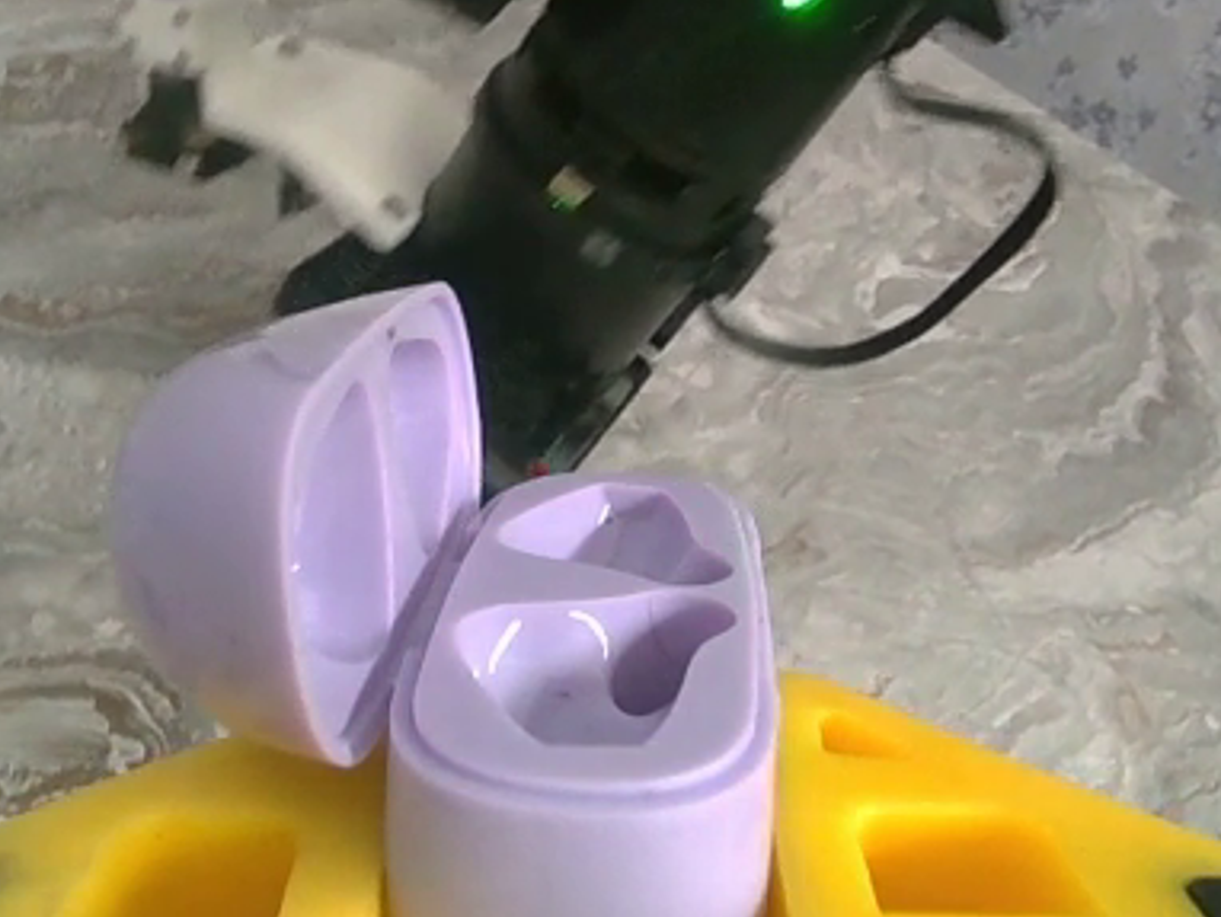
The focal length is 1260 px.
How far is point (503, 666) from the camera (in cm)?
7.2
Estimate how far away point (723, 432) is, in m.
0.418
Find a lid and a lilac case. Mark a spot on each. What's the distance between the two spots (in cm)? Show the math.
Lid: at (298, 471), depth ~ 6.0 cm
Lilac case: at (560, 659), depth ~ 7.4 cm
Gap across the image ~ 1.8 cm
Depth gap = 7.4 - 6.0 = 1.4 cm
Straight-line distance = sqrt(gap across the image**2 + depth gap**2) = sqrt(1.8**2 + 1.4**2) = 2.3 cm
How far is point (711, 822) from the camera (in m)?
0.058
